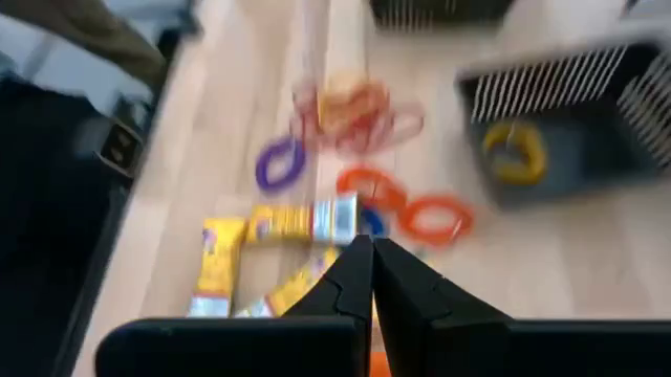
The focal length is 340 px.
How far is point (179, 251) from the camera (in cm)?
29.4
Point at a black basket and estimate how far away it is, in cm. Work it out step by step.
Location: (590, 93)
Endpoints: (561, 56), (588, 189)
Apparent size = √((588 - 561)² + (189 - 56)²) = 136 px
True size ≈ 10.6 cm
Depth = focal length × true size / apparent size = 340 × 10.6 / 136 = 26.5 cm
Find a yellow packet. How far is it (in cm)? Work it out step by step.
Location: (222, 229)
Endpoints: (202, 265), (237, 271)
Apparent size = √((237 - 202)² + (271 - 265)²) = 36 px
True size ≈ 2.7 cm
Depth = focal length × true size / apparent size = 340 × 2.7 / 36 = 25.5 cm
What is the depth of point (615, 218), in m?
0.25
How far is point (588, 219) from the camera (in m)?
0.26
